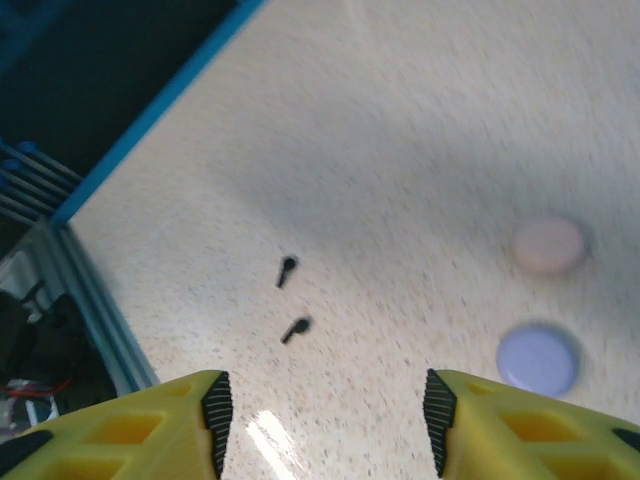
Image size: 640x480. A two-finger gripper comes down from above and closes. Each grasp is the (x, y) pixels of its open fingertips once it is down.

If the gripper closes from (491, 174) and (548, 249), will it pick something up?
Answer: No

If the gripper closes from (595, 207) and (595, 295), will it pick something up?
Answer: No

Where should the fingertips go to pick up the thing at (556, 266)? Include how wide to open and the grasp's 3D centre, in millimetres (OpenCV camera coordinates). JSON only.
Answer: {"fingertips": [[499, 244], [602, 254]], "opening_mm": 70, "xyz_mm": [175, 4, 301]}

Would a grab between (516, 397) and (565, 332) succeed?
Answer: Yes

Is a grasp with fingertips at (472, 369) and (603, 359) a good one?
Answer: Yes

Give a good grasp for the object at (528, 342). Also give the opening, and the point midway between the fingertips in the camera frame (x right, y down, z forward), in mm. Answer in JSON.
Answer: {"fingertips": [[480, 348], [596, 375]], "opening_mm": 73, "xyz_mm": [150, 82, 273]}

